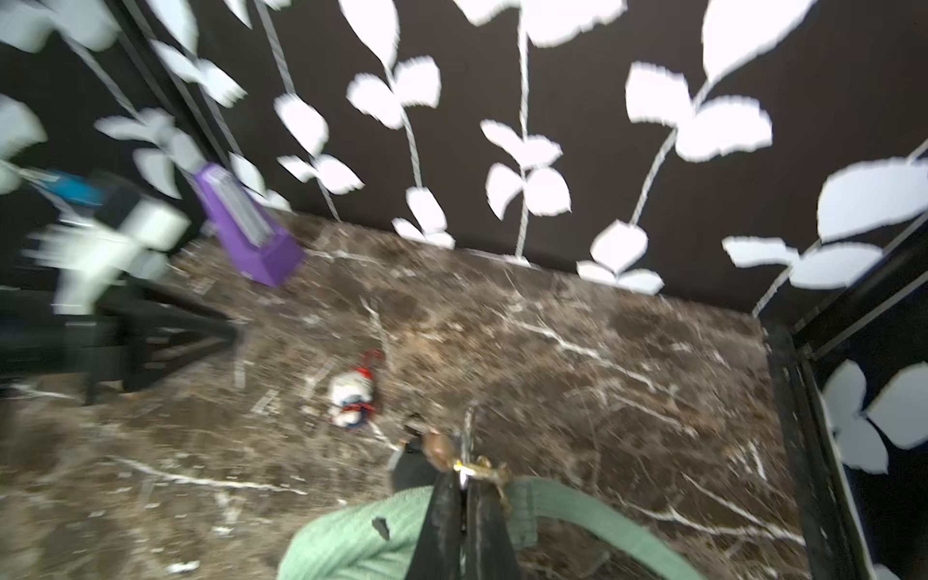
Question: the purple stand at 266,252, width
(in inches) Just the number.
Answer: 3.7

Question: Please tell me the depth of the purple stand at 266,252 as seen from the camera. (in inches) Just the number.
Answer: 23.4

